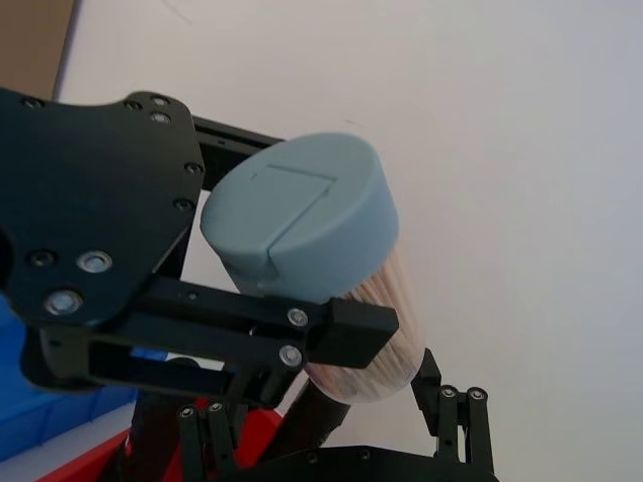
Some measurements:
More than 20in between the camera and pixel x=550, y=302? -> No.
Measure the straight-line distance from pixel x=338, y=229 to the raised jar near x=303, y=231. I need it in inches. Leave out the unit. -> 0.3
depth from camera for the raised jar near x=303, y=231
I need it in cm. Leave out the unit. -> 8.4
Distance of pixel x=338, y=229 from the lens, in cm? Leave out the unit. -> 8.4
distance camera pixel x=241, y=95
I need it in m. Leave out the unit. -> 0.515
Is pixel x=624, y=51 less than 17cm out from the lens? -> No.
